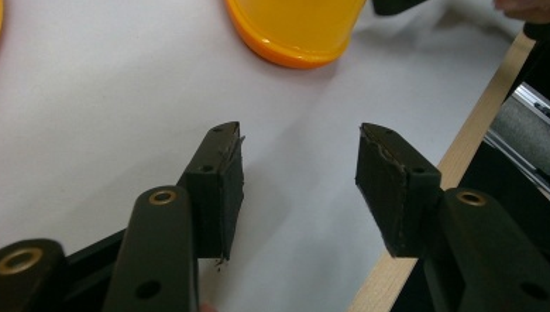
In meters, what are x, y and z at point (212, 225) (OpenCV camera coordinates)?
(-0.016, 0.018, 0.079)

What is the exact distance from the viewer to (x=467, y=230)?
0.201 feet

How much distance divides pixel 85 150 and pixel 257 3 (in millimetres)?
95

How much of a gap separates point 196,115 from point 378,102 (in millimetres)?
100

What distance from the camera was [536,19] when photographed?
192 millimetres

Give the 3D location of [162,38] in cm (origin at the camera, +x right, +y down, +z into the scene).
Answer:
(-5.5, -5.7, 15.0)

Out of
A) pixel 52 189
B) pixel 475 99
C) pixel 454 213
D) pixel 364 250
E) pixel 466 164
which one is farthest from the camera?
pixel 475 99

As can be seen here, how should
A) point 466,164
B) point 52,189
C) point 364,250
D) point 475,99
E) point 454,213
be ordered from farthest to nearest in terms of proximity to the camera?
1. point 475,99
2. point 466,164
3. point 364,250
4. point 52,189
5. point 454,213

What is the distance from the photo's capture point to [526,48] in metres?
0.247

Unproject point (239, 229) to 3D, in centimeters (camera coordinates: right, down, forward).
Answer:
(-1.4, 2.9, 12.0)

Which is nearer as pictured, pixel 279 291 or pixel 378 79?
pixel 279 291

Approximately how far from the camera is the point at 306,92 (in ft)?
0.523

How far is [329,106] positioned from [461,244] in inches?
4.26

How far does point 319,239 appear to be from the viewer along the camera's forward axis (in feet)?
0.416

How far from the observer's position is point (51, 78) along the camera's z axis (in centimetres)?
12.6

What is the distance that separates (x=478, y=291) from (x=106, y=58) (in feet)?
0.508

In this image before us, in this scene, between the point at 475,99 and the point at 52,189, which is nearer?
the point at 52,189

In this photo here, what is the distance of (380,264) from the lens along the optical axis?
130 mm

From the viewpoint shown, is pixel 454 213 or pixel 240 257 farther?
pixel 240 257

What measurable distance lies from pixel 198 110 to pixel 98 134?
0.134ft

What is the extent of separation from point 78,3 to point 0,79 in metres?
0.051

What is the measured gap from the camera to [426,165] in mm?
78

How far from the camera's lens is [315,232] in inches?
5.03
